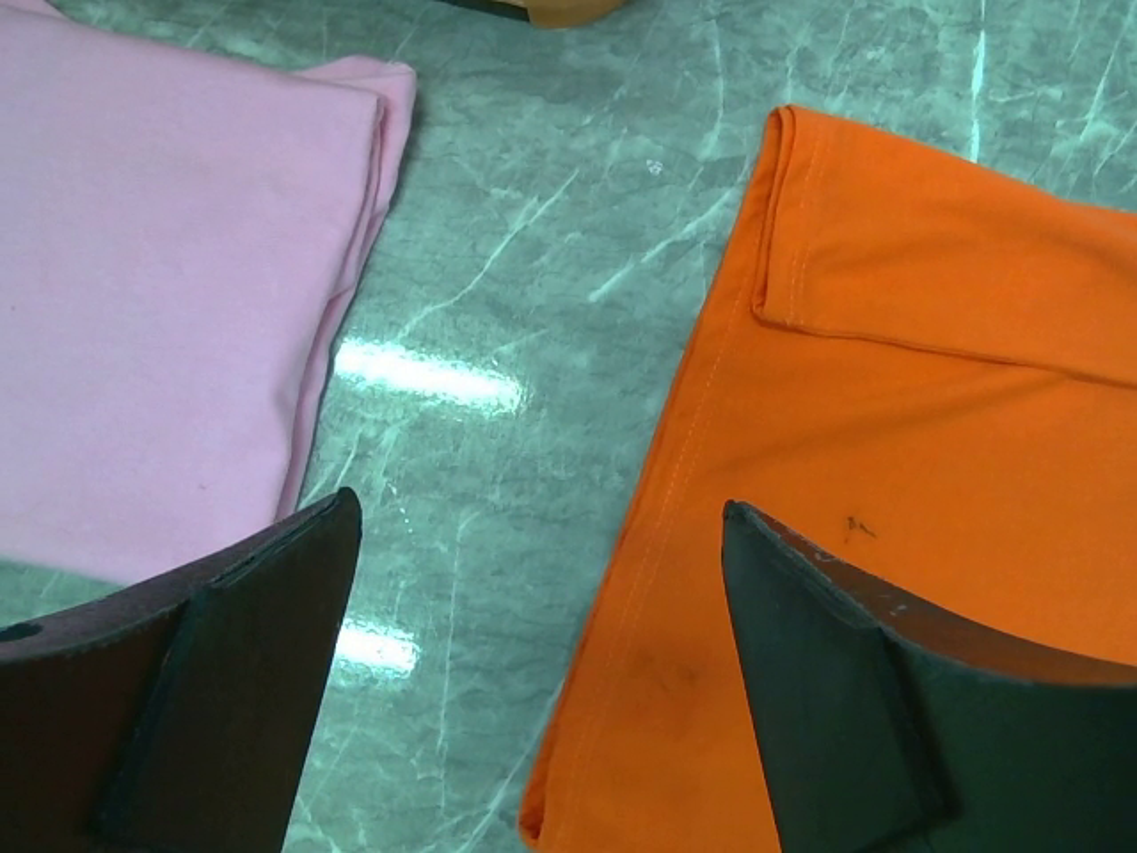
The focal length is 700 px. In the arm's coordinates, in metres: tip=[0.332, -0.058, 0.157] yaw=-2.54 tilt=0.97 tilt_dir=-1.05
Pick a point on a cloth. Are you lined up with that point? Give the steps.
Cloth: pixel (196, 199)
Spot straight below the gripper: (511, 503)
Gap right in the picture ≈ -0.125 m
Gap up in the picture ≈ 0.113 m
Picture right, in the arm's axes = (cos(yaw), sin(yaw)) = (cos(-2.54), sin(-2.54)) = (-0.824, -0.566)
Picture up, in the arm's axes = (-sin(yaw), cos(yaw)) = (0.566, -0.824)
Move = gap right · picture right + gap up · picture up = -0.125 · (-0.824, -0.566) + 0.113 · (0.566, -0.824) = (0.167, -0.022) m
Goal = tip + move = (0.332, -0.058) + (0.167, -0.022) = (0.499, -0.080) m
Length of the move = √(0.167² + (-0.022)²) = 0.168 m
Lined up (within 0.02 m)? 0.168 ≥ 0.02, so no
